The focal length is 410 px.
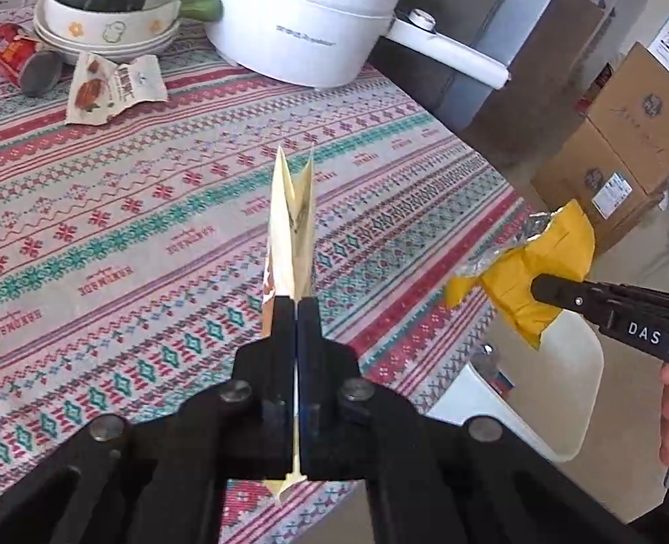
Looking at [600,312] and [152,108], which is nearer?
[600,312]

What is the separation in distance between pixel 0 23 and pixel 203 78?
0.897ft

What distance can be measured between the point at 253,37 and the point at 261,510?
1.395ft

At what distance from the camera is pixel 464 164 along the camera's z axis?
0.495 meters

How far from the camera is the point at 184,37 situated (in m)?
0.418

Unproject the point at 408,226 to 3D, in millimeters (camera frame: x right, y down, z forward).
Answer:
(71, -42, 387)

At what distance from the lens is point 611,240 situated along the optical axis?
111.4 centimetres

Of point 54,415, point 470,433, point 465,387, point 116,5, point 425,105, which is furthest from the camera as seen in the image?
point 425,105

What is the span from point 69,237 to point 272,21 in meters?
0.290

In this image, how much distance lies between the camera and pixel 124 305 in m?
0.239

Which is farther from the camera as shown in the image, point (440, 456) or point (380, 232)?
point (380, 232)

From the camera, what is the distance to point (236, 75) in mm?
413

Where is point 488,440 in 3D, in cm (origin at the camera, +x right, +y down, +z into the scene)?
(3.0, 3.3, 7.1)

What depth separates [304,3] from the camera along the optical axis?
0.340m

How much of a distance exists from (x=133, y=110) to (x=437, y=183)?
0.330 metres

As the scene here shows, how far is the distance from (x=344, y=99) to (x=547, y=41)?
1.317 ft

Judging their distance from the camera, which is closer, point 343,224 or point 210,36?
point 343,224

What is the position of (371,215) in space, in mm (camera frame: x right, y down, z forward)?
(34, -51, 374)

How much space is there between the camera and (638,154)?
0.897m

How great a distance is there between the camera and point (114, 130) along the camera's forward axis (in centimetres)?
30.6

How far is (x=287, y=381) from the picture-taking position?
0.090 meters

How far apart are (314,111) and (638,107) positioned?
1.027 m

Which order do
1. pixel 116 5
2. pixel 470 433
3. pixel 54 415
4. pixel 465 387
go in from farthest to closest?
pixel 465 387, pixel 116 5, pixel 54 415, pixel 470 433
